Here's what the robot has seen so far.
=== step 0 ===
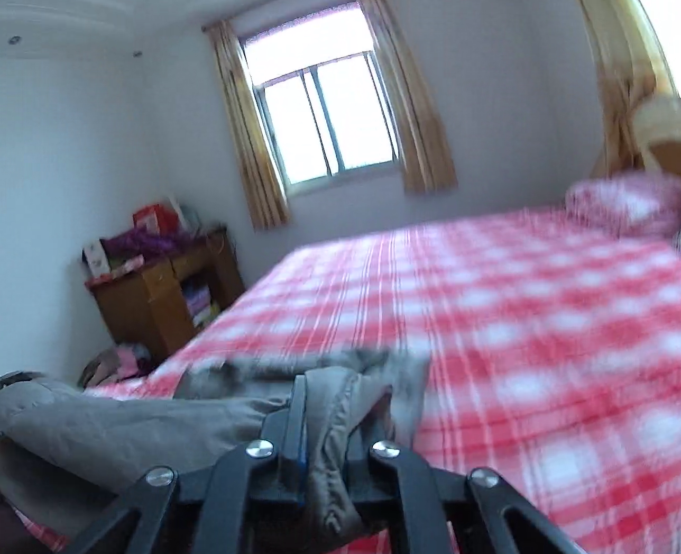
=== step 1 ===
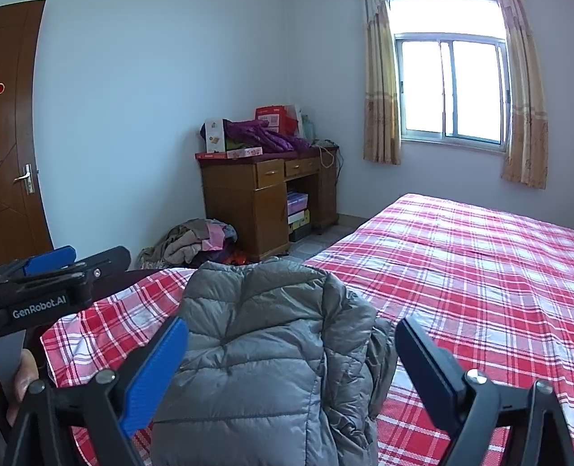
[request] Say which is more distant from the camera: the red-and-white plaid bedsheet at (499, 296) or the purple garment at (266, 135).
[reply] The purple garment
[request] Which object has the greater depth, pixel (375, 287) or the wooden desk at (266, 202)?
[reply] The wooden desk at (266, 202)
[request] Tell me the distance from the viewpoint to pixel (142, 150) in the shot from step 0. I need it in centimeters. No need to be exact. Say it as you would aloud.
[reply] Two hundred forty-two centimetres
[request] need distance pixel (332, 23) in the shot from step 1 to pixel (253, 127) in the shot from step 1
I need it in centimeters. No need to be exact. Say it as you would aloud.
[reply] One hundred fifty-seven centimetres
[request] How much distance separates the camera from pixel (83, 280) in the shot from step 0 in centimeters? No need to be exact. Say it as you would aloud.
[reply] One hundred seventy-two centimetres
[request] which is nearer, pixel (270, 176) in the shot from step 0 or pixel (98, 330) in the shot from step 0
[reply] Pixel (98, 330) in the shot from step 0
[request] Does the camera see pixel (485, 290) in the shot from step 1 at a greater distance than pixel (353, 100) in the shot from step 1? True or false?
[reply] False
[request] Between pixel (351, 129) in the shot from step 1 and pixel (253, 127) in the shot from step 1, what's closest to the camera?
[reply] Pixel (253, 127) in the shot from step 1
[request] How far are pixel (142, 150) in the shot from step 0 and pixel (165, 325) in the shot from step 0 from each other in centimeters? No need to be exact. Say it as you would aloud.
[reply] One hundred seventy-seven centimetres
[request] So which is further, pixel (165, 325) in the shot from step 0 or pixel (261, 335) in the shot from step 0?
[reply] Pixel (165, 325) in the shot from step 0
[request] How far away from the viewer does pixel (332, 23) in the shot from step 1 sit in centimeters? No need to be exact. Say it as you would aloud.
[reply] Two hundred eighteen centimetres
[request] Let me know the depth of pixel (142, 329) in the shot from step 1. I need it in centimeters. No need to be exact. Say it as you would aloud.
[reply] Forty-three centimetres
